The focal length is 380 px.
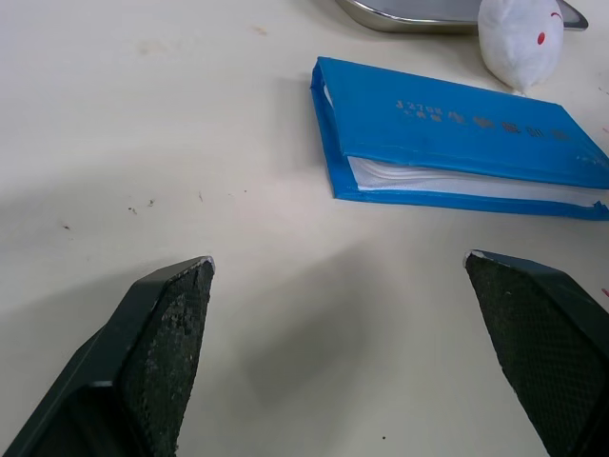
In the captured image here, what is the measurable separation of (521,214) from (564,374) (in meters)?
0.15

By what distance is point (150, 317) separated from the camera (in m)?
0.06

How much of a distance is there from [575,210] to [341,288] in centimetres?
15.4

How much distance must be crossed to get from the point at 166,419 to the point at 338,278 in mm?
84

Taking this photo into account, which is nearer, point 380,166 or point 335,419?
point 335,419

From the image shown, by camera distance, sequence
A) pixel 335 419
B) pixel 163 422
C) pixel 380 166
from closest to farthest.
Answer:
pixel 163 422 < pixel 335 419 < pixel 380 166

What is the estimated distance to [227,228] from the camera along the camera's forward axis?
0.466 feet

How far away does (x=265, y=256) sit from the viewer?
139mm

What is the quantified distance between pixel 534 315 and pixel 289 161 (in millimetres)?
123

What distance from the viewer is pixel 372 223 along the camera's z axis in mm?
162

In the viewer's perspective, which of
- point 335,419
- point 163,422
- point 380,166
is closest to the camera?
point 163,422

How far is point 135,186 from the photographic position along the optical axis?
14.5 centimetres

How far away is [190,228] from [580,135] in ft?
0.75

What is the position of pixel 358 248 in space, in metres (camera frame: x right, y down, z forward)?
(0.021, 0.008, 0.151)

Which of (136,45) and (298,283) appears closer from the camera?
(298,283)

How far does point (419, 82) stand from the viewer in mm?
205

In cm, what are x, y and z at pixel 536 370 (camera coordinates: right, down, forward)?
(4.5, 2.8, 7.2)

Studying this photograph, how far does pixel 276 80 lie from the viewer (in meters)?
0.21

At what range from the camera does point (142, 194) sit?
144 mm

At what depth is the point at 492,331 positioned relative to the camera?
0.297 ft

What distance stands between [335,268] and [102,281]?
81 millimetres

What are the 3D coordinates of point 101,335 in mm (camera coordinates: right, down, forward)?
(-34, 18, 62)

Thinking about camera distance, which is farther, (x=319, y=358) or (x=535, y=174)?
(x=535, y=174)
